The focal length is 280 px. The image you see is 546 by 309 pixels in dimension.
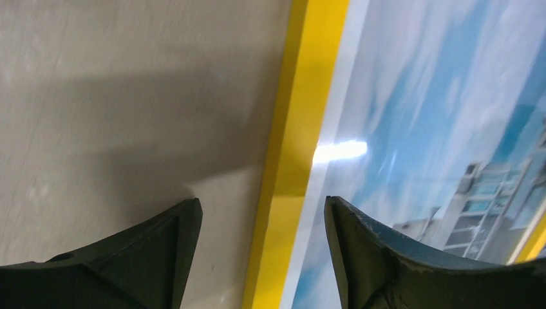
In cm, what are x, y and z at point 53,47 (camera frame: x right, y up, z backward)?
(-8.0, 3.9, -9.8)

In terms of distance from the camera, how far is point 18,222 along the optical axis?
115 millimetres

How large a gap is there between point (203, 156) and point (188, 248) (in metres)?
0.045

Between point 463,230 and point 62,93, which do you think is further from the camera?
point 463,230

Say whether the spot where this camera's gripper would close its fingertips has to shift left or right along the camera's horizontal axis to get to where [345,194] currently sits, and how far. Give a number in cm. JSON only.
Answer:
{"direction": "right", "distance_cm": 5.2}

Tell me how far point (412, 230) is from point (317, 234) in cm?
8.7

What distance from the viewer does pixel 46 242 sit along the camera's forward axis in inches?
4.83

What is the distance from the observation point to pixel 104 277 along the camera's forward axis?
6.6 centimetres

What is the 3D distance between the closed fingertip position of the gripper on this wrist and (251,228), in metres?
0.037

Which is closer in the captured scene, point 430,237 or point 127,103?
point 127,103

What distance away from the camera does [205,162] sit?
144 millimetres

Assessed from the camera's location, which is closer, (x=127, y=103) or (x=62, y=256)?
(x=62, y=256)

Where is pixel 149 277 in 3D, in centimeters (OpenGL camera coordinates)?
(-4.2, -3.9, -9.0)

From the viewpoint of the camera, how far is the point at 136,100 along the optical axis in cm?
11.8

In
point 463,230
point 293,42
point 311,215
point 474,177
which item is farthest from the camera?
point 463,230

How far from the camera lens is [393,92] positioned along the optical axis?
0.166 m

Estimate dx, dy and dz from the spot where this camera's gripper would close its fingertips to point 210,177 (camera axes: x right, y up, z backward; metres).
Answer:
(-0.028, 0.014, -0.001)

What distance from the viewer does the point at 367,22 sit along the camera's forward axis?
0.142 meters

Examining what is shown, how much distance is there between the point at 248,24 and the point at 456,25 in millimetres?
128

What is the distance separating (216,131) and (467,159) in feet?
0.629

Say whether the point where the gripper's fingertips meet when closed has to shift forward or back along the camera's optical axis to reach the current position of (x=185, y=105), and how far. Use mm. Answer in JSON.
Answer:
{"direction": "back", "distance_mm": 20}

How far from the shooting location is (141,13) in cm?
10.6

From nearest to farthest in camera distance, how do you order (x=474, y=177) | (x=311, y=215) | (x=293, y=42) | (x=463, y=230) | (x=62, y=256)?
(x=62, y=256)
(x=293, y=42)
(x=311, y=215)
(x=474, y=177)
(x=463, y=230)

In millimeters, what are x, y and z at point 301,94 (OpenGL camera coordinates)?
(12, 32, -140)

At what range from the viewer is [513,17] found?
0.181 metres

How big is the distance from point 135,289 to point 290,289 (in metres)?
0.139

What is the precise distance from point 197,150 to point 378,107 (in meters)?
0.108
